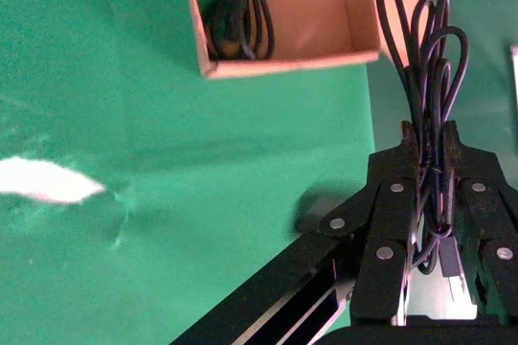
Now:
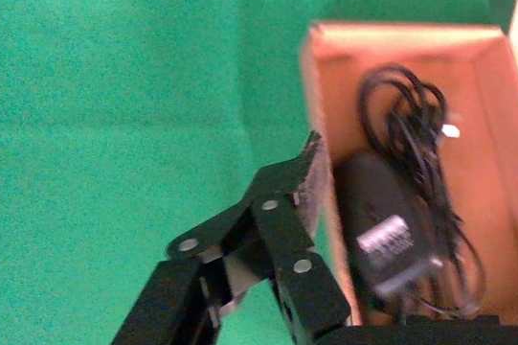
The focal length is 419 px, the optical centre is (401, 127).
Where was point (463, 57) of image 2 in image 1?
out of view
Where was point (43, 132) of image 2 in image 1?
out of view
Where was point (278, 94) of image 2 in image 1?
out of view
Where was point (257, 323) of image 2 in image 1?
[124, 31]
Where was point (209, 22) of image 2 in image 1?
out of view
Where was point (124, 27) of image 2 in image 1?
out of view
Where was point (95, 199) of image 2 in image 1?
out of view
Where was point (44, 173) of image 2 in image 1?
out of view
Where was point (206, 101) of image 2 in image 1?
out of view
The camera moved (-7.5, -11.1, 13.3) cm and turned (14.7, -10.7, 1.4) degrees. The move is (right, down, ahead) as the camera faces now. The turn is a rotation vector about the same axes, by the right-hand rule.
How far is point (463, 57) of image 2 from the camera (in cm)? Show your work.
Same point in image 1: out of view, so can't triangulate
Estimated depth ≈ 42.1 cm
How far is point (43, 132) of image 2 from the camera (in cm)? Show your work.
Same point in image 1: out of view, so can't triangulate
Estimated depth ≈ 26.4 cm
